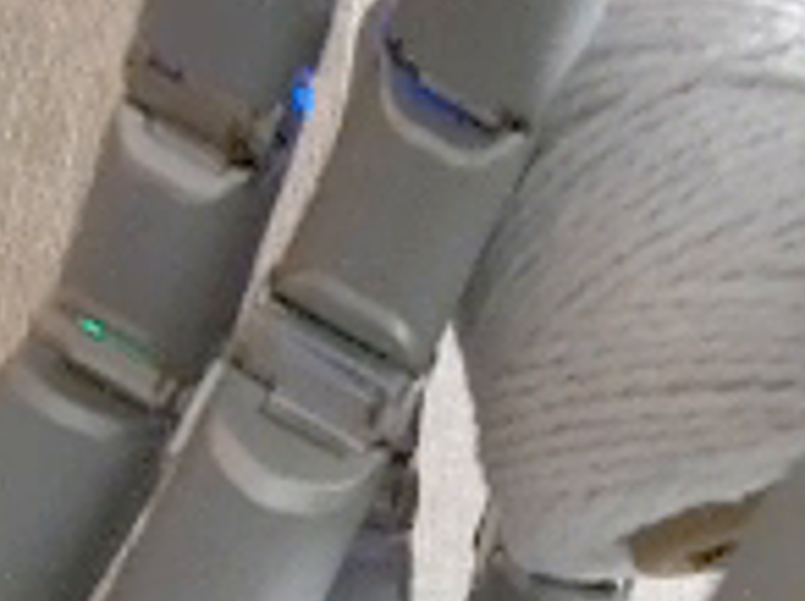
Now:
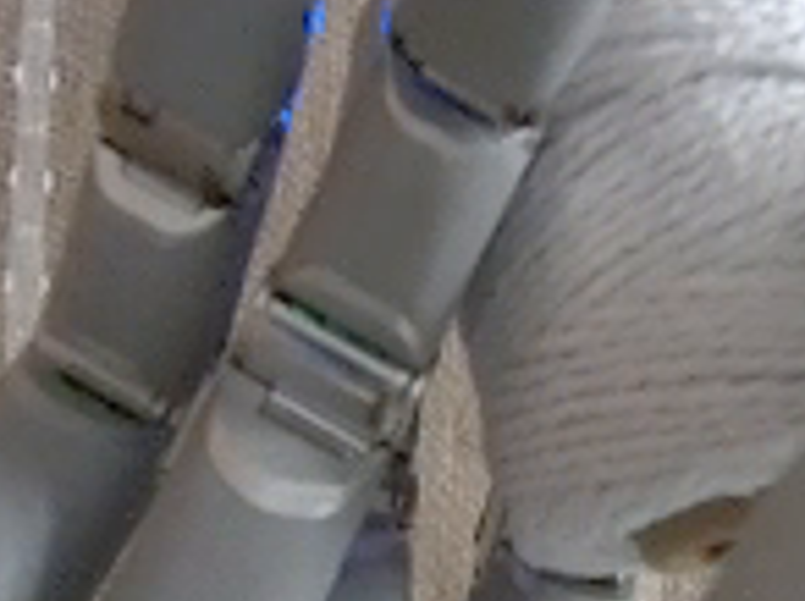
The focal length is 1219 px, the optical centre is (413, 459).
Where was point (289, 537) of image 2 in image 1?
moved
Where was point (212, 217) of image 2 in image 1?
moved
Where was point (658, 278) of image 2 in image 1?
moved
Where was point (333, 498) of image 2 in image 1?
moved
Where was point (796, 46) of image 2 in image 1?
moved
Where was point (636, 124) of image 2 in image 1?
moved
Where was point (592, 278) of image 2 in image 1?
moved
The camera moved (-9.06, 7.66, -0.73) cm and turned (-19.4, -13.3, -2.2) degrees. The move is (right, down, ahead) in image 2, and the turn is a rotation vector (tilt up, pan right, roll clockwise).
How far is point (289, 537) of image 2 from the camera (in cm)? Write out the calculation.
Match in image 1: it moved, so can't triangulate
Estimated depth ≈ 10.1 cm
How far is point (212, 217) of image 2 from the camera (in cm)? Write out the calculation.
Match in image 1: it moved, so can't triangulate
Estimated depth ≈ 10.3 cm
